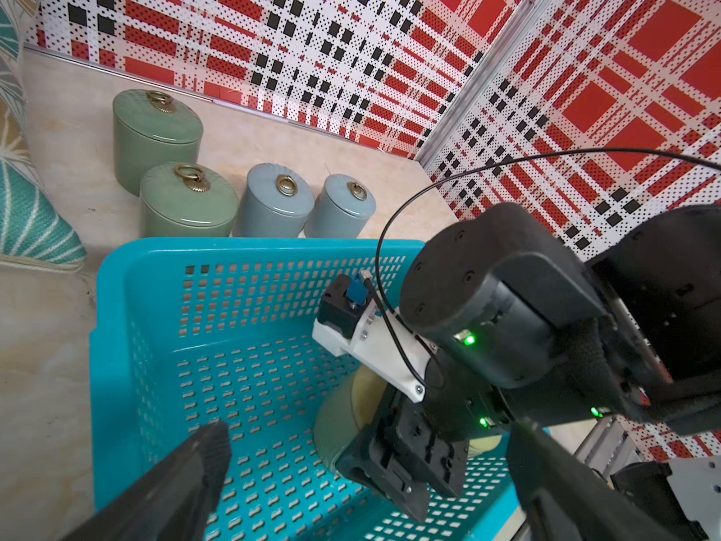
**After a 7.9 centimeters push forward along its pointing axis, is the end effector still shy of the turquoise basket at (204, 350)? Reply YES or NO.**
YES

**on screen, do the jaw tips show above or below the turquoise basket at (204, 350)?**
below

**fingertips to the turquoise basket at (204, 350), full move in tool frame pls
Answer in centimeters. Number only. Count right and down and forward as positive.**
[-15.5, 11.1, 16.4]

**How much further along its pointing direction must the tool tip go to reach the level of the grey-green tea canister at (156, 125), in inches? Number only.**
10.8

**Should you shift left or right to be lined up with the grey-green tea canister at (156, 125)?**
left

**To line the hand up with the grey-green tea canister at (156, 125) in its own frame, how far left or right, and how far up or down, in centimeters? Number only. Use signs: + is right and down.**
[-21.4, -6.9]

